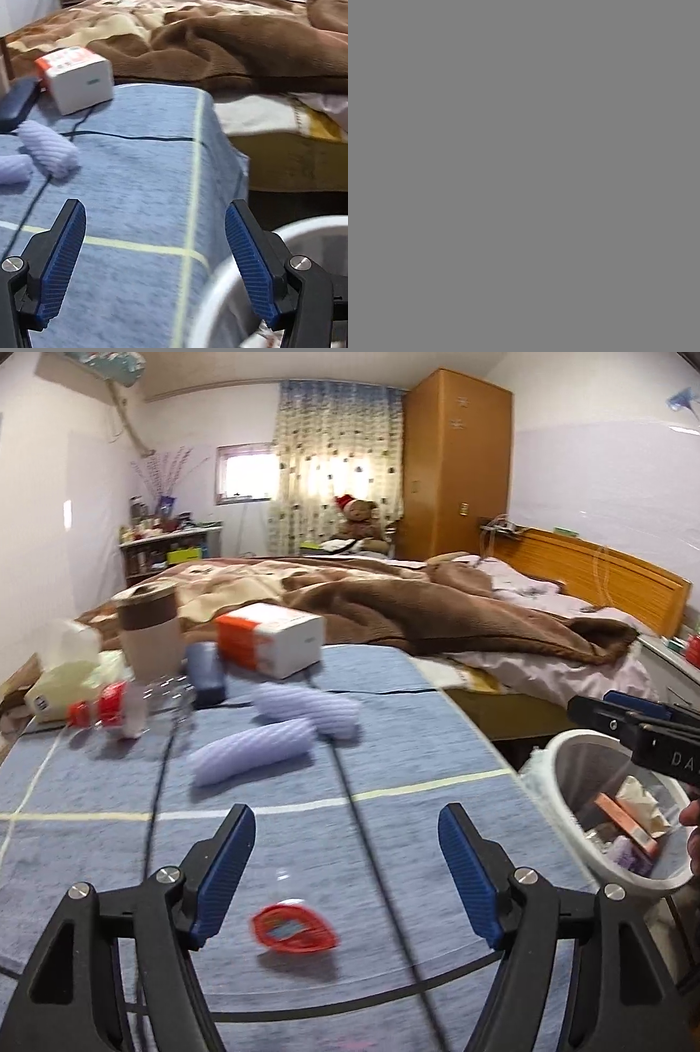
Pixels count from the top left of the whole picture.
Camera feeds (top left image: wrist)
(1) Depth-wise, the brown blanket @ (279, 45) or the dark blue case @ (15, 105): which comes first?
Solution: The dark blue case
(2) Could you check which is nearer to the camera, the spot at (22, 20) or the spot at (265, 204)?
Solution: The spot at (265, 204)
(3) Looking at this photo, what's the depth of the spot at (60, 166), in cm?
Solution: Approximately 29.8 cm
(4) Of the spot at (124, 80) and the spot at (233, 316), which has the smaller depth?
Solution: The spot at (233, 316)
